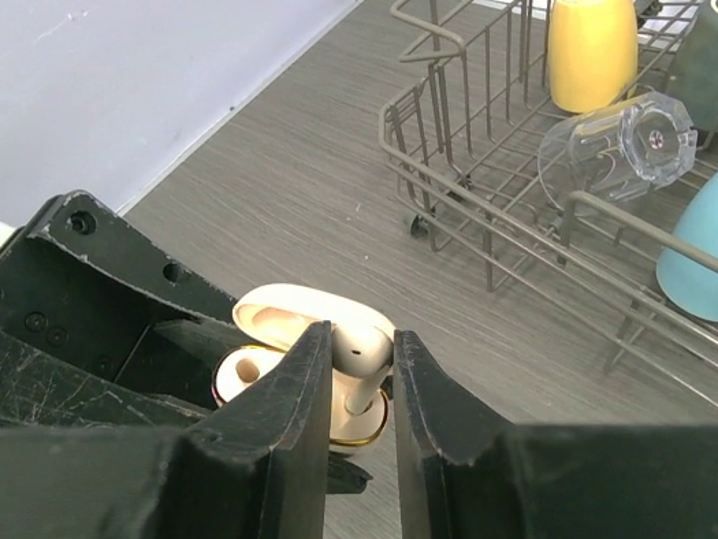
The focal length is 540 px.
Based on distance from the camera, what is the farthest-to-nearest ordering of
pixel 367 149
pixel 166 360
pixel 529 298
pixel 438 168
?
pixel 367 149 > pixel 438 168 > pixel 529 298 > pixel 166 360

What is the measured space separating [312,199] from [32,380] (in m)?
0.45

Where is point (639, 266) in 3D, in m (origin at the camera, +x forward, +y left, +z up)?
(0.448, -0.239, 0.003)

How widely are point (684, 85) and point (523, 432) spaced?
1.734 ft

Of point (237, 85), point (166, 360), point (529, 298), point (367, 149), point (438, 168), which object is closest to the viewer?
point (166, 360)

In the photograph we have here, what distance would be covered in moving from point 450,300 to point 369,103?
0.29m

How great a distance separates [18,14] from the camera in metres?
0.53

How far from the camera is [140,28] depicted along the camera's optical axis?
0.62m

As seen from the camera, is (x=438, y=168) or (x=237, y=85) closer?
(x=438, y=168)

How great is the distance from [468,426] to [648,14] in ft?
2.23

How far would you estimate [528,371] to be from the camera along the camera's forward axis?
1.411ft

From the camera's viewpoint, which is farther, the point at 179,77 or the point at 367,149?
the point at 179,77

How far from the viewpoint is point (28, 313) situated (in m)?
0.17

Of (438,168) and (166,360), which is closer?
(166,360)

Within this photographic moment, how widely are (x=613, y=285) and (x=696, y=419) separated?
0.17 meters

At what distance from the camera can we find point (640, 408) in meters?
0.40

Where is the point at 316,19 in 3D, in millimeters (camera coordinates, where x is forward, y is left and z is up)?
(827, 65, 383)

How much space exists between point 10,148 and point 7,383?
53.3cm

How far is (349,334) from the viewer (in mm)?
149

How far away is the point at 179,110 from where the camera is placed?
71.3 cm

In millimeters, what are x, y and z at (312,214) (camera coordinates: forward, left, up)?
(573, 49, 59)

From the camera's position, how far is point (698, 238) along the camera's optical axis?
35.0 cm

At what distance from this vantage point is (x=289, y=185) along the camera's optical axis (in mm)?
603
